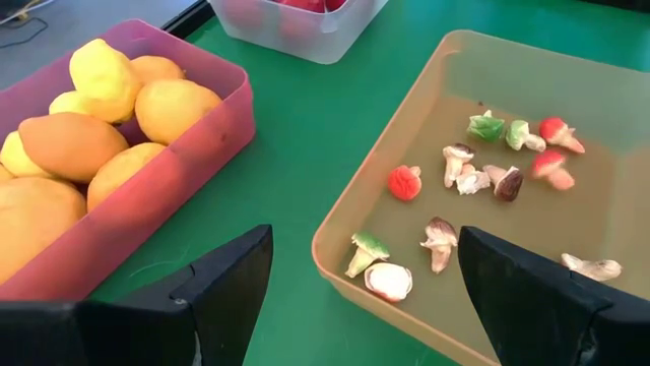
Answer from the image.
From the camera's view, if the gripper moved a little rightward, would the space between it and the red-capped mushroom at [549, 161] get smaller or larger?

smaller

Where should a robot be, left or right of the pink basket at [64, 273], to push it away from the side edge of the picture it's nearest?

left

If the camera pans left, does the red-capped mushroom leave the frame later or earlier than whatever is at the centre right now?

earlier

